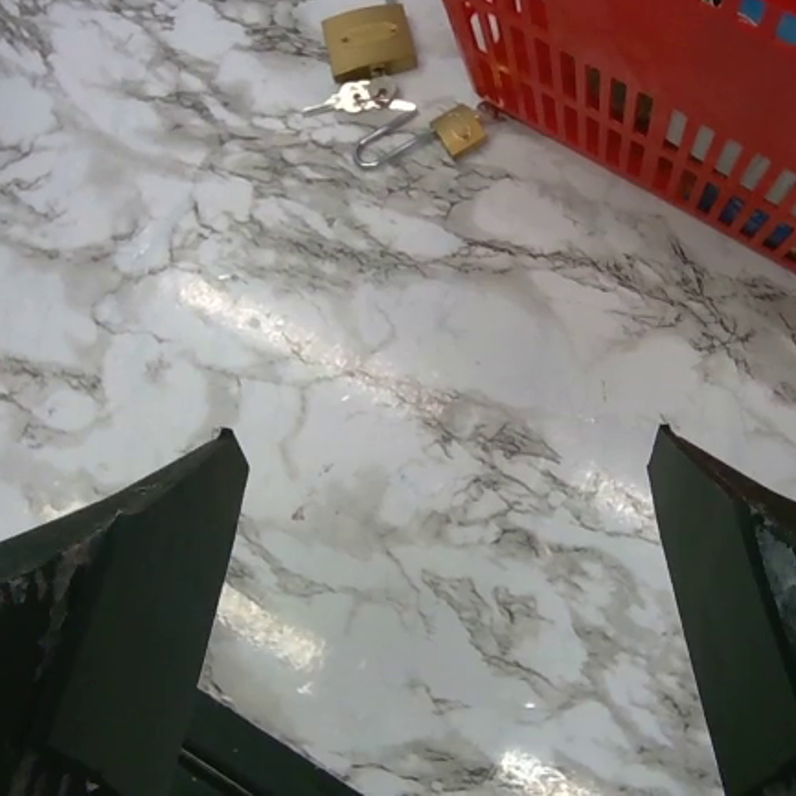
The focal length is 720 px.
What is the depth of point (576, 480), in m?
0.413
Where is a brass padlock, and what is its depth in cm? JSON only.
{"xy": [368, 41], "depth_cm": 47.5}
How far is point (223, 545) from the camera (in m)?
0.138
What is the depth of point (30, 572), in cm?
8.1
